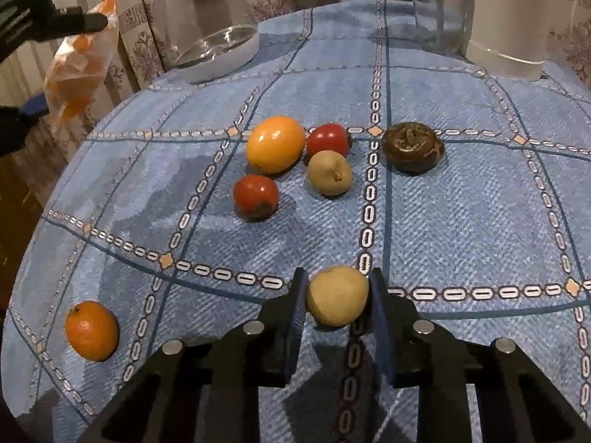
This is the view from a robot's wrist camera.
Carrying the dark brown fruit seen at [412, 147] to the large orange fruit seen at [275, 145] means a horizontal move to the left in the frame.
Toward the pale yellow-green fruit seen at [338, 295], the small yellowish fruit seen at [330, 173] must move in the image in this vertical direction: down.
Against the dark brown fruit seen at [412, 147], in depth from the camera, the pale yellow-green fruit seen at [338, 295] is closer.
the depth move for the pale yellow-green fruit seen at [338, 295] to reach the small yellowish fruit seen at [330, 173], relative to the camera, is farther
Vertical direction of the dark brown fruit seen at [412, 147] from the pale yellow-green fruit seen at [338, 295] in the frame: up
